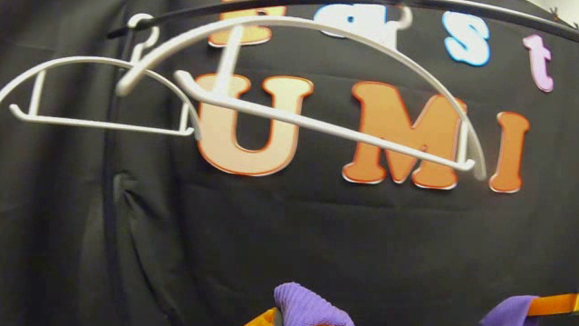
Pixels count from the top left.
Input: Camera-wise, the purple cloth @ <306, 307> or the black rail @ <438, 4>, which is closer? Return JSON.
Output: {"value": "purple cloth"}
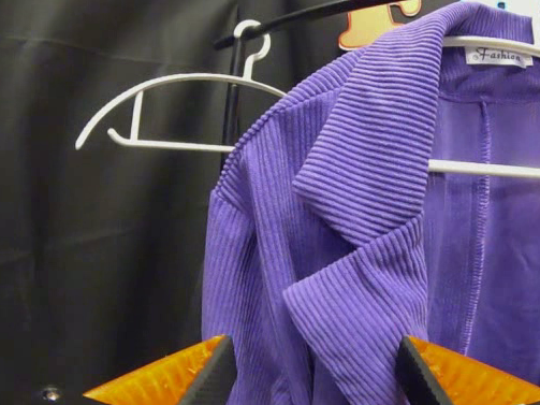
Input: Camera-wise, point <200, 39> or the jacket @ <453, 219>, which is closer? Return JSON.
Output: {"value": "jacket @ <453, 219>"}
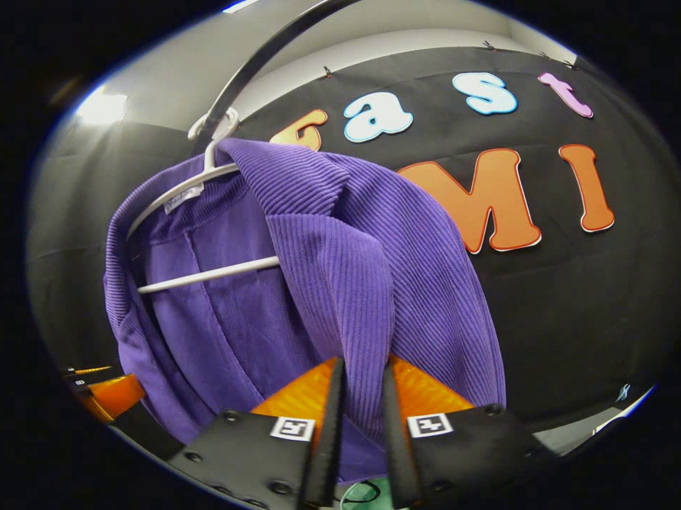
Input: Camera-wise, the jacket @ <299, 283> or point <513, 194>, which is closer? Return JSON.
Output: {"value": "jacket @ <299, 283>"}
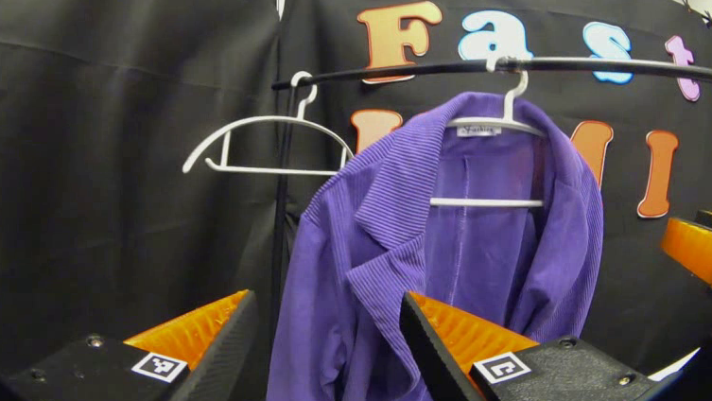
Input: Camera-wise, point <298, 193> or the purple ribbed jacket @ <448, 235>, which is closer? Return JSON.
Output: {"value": "purple ribbed jacket @ <448, 235>"}
